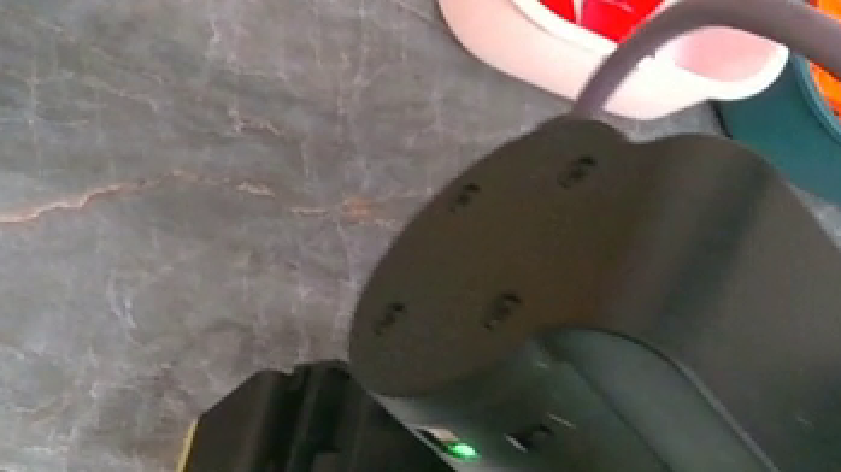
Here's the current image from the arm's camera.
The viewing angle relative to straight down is 30°.
